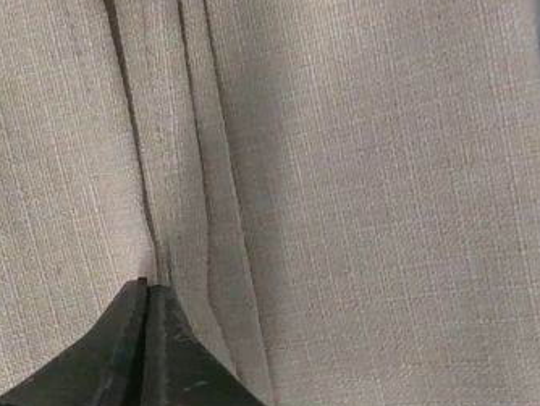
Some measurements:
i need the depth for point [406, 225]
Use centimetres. 15.0 cm
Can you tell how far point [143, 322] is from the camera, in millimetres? 122 mm
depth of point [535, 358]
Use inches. 6.0 in
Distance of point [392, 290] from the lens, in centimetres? 15.3 cm
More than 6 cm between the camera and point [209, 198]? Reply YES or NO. YES
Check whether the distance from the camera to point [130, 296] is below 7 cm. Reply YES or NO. NO
